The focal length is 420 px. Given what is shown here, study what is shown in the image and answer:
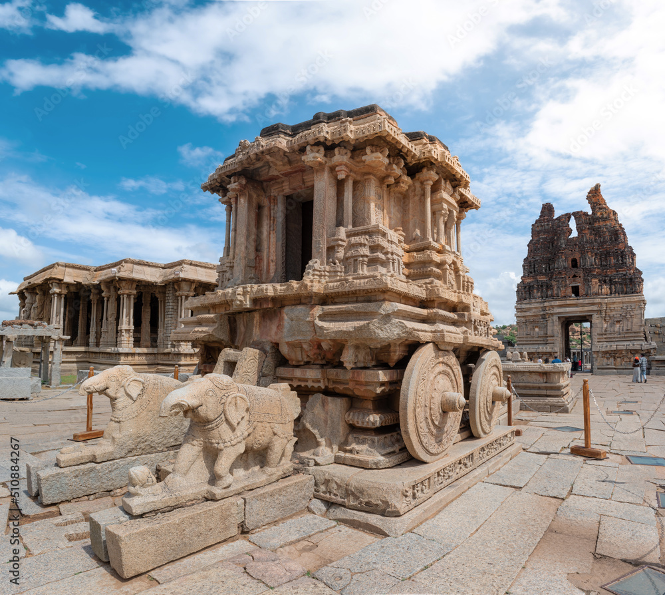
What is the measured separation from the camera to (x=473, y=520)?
373 cm

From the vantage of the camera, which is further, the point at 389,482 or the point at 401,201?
the point at 401,201

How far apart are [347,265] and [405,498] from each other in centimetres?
259

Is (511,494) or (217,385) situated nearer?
(217,385)

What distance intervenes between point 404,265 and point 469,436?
2.45m

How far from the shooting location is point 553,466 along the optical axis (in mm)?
5566

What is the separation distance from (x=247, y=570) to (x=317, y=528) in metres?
0.86

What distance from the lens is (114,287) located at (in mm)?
21922

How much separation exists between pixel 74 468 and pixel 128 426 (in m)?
0.56

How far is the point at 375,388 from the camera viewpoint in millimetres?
4285

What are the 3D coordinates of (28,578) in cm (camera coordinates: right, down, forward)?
(-193, 179, 269)

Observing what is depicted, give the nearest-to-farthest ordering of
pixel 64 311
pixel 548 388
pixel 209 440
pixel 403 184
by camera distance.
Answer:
1. pixel 209 440
2. pixel 403 184
3. pixel 548 388
4. pixel 64 311

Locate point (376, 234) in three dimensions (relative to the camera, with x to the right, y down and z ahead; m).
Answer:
(0.53, -0.76, 5.10)

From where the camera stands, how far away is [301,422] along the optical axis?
458 centimetres

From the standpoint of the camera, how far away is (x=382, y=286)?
4176 millimetres

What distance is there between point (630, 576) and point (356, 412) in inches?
97.5

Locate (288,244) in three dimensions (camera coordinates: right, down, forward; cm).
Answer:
(-69, -83, 661)

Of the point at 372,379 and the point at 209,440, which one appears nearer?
the point at 209,440

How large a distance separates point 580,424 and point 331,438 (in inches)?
270

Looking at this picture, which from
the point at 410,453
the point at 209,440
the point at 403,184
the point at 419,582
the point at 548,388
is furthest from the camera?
the point at 548,388

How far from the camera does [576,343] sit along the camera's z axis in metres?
56.2

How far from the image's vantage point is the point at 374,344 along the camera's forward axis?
4188mm

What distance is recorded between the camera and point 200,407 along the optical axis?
10.6ft
